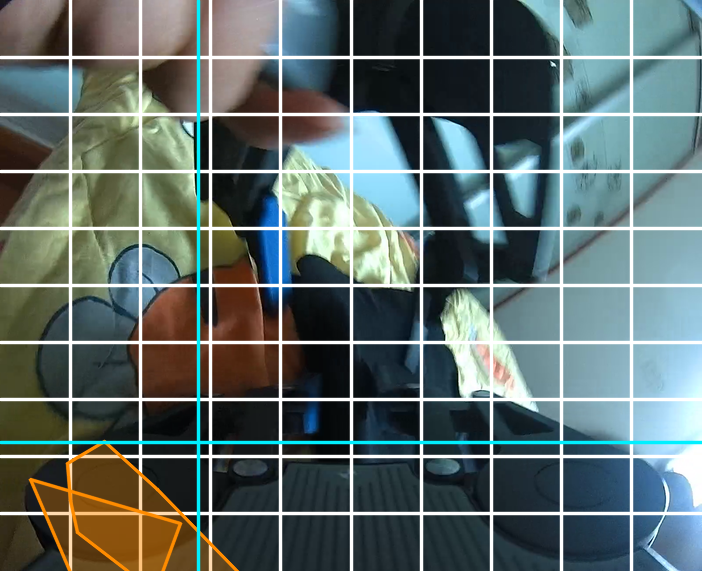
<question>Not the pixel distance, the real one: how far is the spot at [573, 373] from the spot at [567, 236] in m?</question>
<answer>0.65 metres</answer>
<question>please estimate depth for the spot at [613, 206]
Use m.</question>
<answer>1.16 metres</answer>
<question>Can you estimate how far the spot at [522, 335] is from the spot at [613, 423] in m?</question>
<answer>0.64 metres</answer>
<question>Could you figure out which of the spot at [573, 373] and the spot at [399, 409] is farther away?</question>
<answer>the spot at [573, 373]</answer>
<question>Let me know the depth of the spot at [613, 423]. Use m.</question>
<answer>1.01 metres</answer>
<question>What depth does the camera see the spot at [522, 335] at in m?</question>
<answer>1.45 metres</answer>
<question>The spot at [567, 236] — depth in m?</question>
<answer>1.30 metres</answer>
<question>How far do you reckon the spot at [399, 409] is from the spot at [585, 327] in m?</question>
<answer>1.59 metres</answer>
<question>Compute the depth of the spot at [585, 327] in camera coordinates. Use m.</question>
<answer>1.25 metres</answer>
